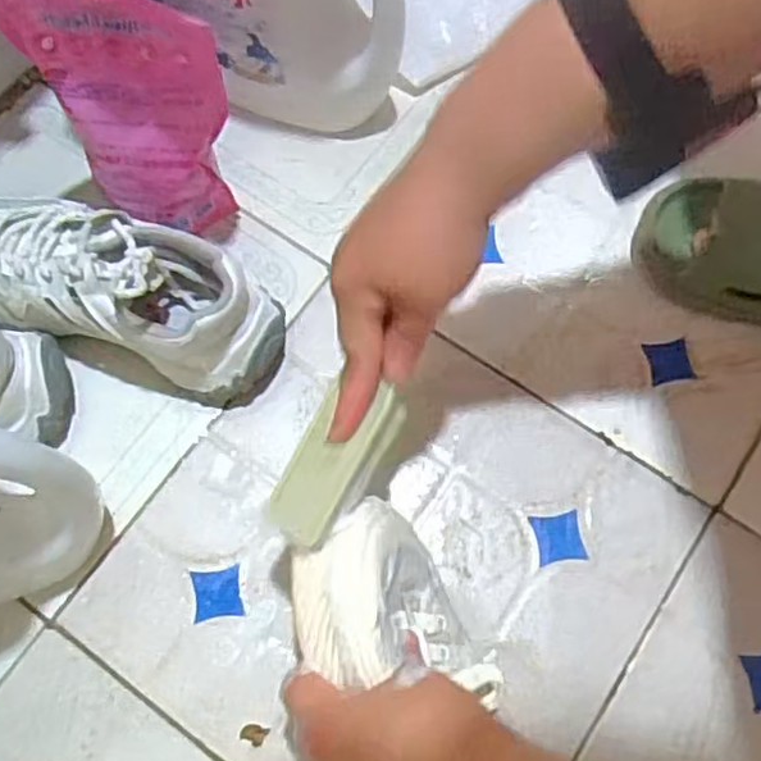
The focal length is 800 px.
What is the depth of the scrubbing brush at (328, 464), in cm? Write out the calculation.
Opposite edges: (383, 382), (293, 548)
Actual size across the line of sight ~ 9.8 cm
Size in pixels = sqrt((383 - 293)**2 + (548 - 382)**2) = 189 px
Distance from the camera = focal length * actual size / size in pixels = 800 * 9.8 / 189 = 41.5 cm
